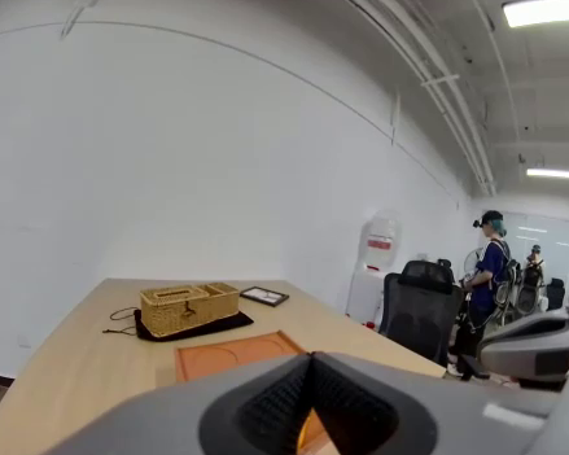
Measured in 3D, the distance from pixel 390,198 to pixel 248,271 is 1.44 m.
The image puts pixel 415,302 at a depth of 0.96 m.
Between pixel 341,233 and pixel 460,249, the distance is 3.54 m.
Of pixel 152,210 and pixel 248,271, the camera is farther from pixel 248,271.
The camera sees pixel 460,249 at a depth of 3.05 m.
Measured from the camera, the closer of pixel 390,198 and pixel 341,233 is pixel 341,233.
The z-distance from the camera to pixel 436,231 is 2.29 m.
